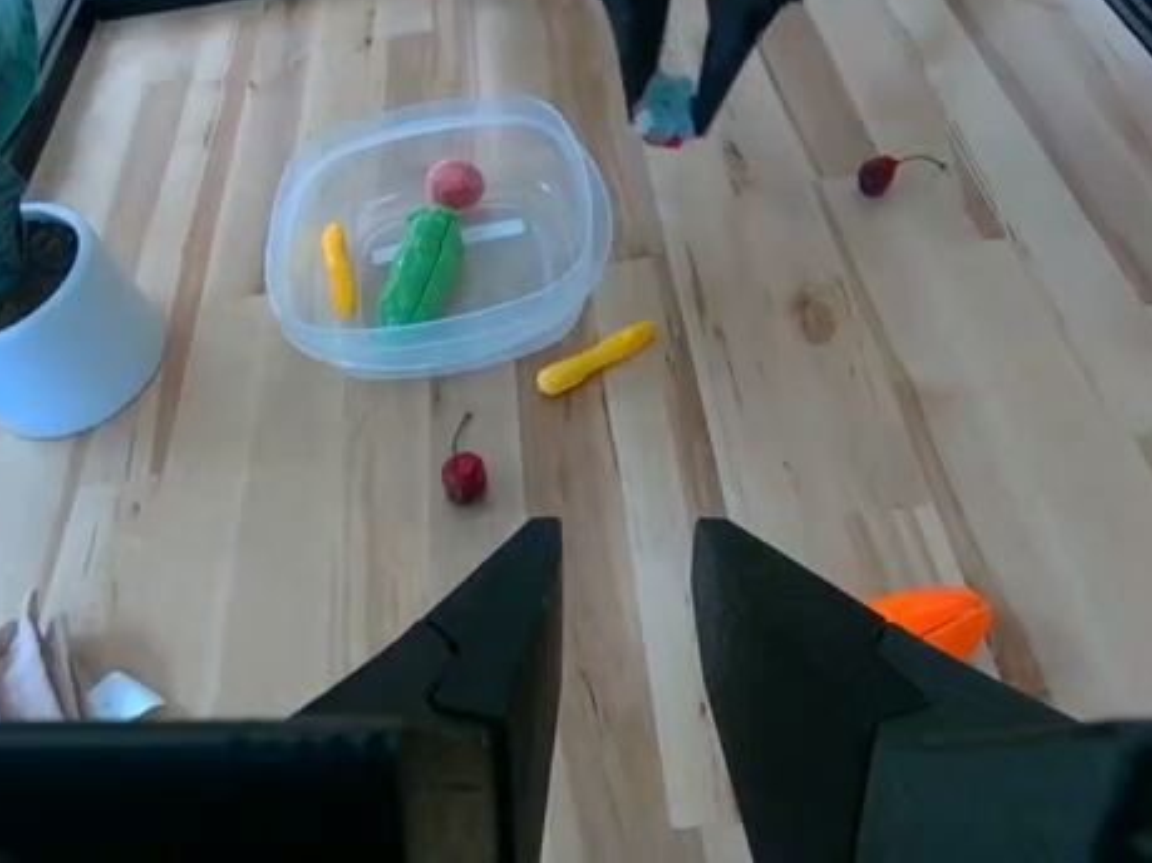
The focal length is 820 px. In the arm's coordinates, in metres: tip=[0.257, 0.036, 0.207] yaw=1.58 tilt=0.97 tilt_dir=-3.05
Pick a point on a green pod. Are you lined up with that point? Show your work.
Green pod: at (417, 259)
Going straight down, the gripper lands at: (673, 831)
Gap right in the picture ≈ -0.115 m
Gap up in the picture ≈ 0.273 m
Picture right, in the arm's axes = (cos(yaw), sin(yaw)) = (cos(1.58), sin(1.58)) = (-0.009, 1.000)
Picture up, in the arm's axes = (-sin(yaw), cos(yaw)) = (-1.000, -0.009)
Move = gap right · picture right + gap up · picture up = -0.115 · (-0.009, 1.000) + 0.273 · (-1.000, -0.009) = (-0.272, -0.117) m
New position = tip + move = (0.257, 0.036) + (-0.272, -0.117) = (-0.015, -0.081) m
Distance to move = √((-0.272)² + (-0.117)²) = 0.296 m
Lined up (within 0.02 m)? 0.296 ≥ 0.02, so no
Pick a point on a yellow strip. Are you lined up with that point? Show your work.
Yellow strip: at (593, 357)
Going straight down, the gripper lands at: (673, 831)
Gap right in the picture ≈ -0.024 m
Gap up in the picture ≈ 0.209 m
Picture right, in the arm's axes = (cos(yaw), sin(yaw)) = (cos(1.58), sin(1.58)) = (-0.009, 1.000)
Picture up, in the arm's axes = (-sin(yaw), cos(yaw)) = (-1.000, -0.009)
Move = gap right · picture right + gap up · picture up = -0.024 · (-0.009, 1.000) + 0.209 · (-1.000, -0.009) = (-0.209, -0.026) m
New position = tip + move = (0.257, 0.036) + (-0.209, -0.026) = (0.048, 0.010) m
Distance to move = √((-0.209)² + (-0.026)²) = 0.211 m
Lined up (within 0.02 m)? 0.211 ≥ 0.02, so no
